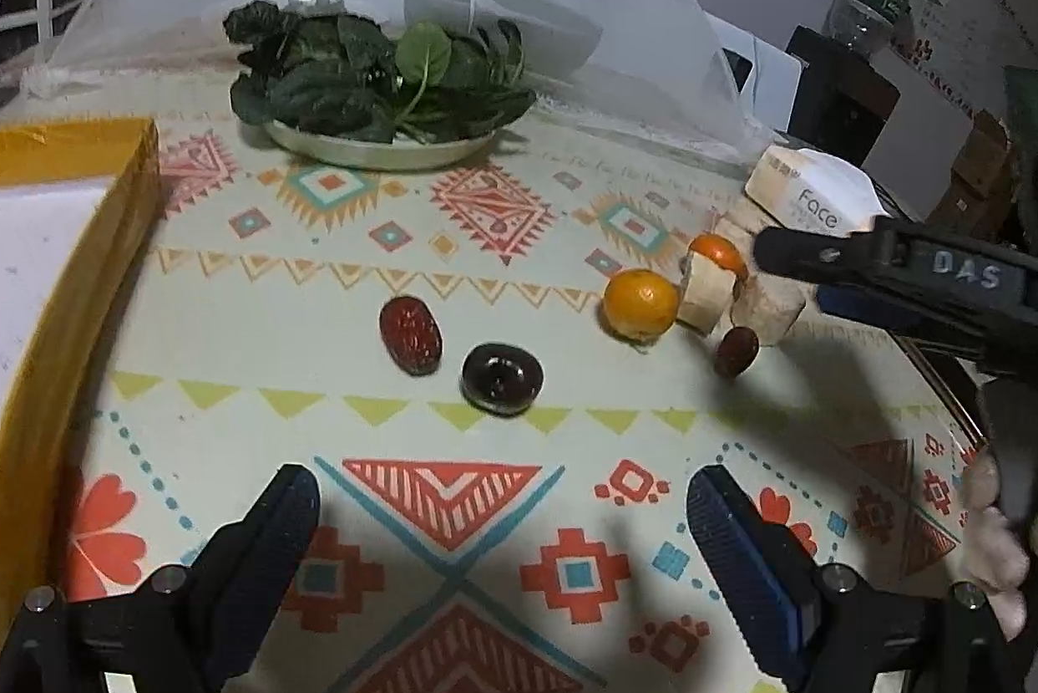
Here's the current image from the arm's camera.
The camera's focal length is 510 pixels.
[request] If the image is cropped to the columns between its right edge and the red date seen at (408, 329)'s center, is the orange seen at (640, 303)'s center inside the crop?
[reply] yes
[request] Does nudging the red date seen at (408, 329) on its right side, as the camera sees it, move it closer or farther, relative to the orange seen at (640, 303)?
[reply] farther
